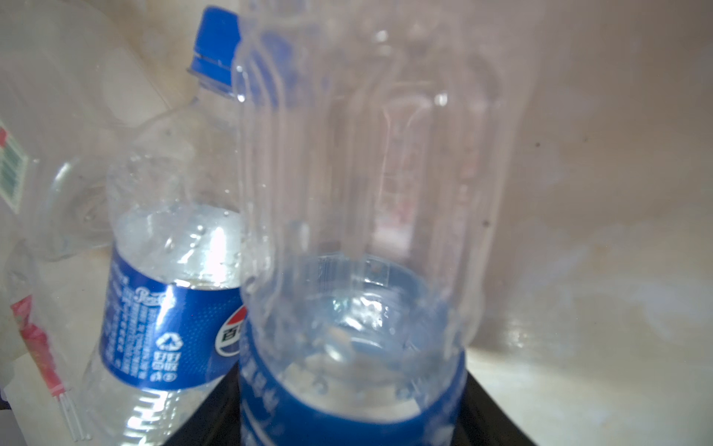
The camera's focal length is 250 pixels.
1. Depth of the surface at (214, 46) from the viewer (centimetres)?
The surface at (214, 46) sits about 7 centimetres away.
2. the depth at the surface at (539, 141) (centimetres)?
8 centimetres or so.
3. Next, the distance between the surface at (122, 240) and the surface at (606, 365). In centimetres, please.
Roughly 16 centimetres in a straight line.
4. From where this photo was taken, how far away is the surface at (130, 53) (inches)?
Somewhere near 5 inches.
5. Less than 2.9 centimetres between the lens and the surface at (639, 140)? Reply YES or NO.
NO
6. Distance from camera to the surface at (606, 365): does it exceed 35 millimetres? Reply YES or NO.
YES
